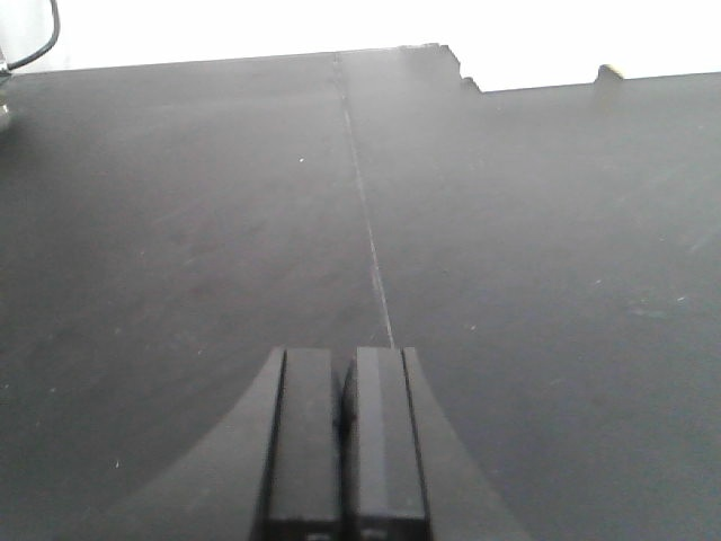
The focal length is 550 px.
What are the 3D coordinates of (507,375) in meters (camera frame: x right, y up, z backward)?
(0.082, -0.067, -0.288)

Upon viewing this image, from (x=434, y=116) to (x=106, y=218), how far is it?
327 millimetres

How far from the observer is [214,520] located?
0.216ft

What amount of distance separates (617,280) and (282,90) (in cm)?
44.7

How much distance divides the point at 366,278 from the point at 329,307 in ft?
0.114

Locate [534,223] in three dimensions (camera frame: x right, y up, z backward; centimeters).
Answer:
(13.4, 1.6, -40.1)

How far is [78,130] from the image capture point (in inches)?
23.09

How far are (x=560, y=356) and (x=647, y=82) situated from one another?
449 mm

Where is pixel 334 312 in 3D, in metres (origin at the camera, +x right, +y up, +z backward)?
(-0.008, -0.040, -0.335)

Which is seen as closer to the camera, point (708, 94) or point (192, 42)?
point (708, 94)

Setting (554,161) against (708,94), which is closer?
(554,161)

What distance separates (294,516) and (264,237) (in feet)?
1.118

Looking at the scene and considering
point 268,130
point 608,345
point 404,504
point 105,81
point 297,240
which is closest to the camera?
point 404,504

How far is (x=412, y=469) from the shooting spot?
82 millimetres

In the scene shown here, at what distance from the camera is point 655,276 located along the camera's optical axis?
34.8cm

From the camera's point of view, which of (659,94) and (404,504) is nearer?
(404,504)

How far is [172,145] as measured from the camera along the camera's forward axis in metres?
0.547

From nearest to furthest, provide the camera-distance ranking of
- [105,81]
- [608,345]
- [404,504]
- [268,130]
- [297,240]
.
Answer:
[404,504] → [608,345] → [297,240] → [268,130] → [105,81]

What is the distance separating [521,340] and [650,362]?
0.065 m

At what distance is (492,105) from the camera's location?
58.2 cm

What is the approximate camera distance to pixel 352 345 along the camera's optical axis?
31.1cm

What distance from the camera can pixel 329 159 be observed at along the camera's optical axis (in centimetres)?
50.6

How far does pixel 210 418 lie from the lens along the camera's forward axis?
276 mm
